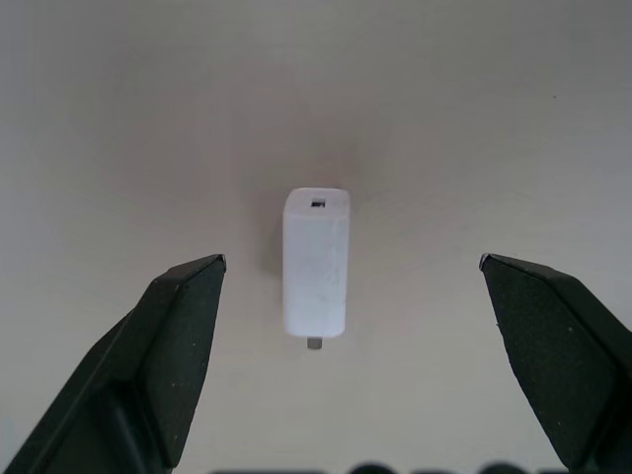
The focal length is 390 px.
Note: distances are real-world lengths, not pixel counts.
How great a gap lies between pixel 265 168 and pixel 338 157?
0.029 meters

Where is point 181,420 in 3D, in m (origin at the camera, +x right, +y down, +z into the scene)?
(-0.025, 0.034, 0.071)

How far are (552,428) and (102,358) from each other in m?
0.082

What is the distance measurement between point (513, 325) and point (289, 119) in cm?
10.1

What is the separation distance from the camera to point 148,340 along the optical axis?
6.2cm

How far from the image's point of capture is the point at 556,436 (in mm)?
72

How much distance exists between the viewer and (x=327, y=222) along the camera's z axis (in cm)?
12.8

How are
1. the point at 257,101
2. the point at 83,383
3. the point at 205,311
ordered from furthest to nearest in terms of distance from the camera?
the point at 257,101 > the point at 205,311 > the point at 83,383

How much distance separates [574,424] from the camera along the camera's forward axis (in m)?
0.068

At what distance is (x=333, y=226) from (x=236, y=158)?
0.051m

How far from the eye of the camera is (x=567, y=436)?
70mm

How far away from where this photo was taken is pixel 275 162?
0.151 meters

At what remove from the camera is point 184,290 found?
0.245 ft

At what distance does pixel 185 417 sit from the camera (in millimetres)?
73

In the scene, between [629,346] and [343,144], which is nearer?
[629,346]

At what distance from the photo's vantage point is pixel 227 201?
6.23 inches

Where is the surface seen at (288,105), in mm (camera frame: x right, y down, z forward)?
(-10, -49, 142)

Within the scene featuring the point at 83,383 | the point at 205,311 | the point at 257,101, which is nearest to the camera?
the point at 83,383

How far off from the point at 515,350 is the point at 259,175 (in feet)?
0.351

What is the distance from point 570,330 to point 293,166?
0.108 metres

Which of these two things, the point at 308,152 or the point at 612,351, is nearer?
the point at 612,351

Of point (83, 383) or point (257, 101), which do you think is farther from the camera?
point (257, 101)

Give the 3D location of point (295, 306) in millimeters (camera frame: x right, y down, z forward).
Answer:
(-7, 25, 141)
